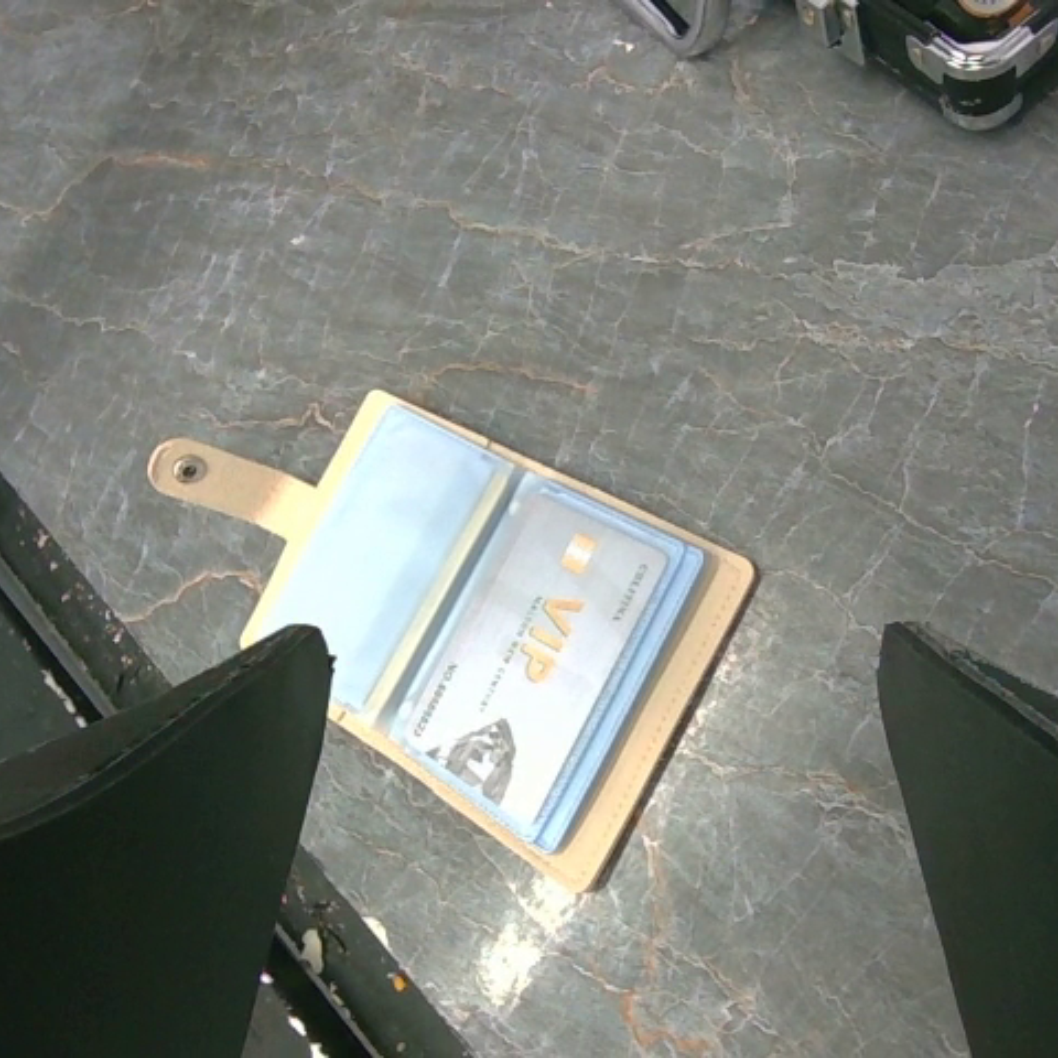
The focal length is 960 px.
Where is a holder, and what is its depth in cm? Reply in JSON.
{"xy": [342, 497], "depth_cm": 33.0}
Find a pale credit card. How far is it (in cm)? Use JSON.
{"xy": [563, 651], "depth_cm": 27.6}
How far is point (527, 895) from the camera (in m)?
0.270
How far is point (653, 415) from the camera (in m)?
0.297
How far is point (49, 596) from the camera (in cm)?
39.2
